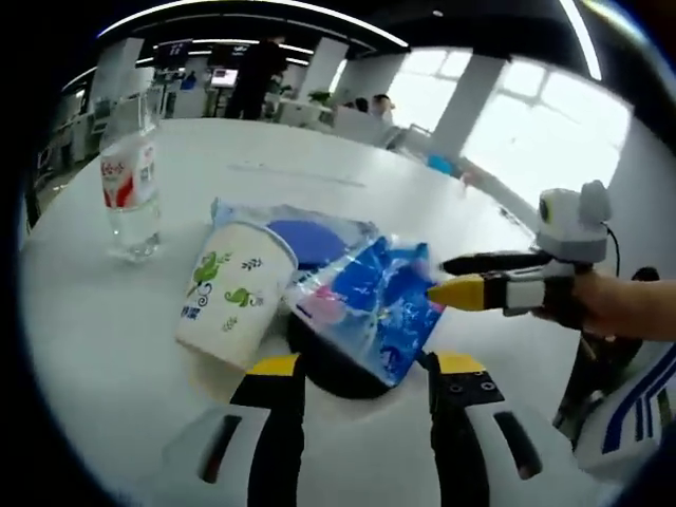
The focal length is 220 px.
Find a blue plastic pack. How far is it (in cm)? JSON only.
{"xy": [391, 324], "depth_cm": 16.4}
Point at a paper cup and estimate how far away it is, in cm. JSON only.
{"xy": [247, 264], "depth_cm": 11.5}
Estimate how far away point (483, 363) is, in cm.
21.1
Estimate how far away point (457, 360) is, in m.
0.087
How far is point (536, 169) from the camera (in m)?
1.630
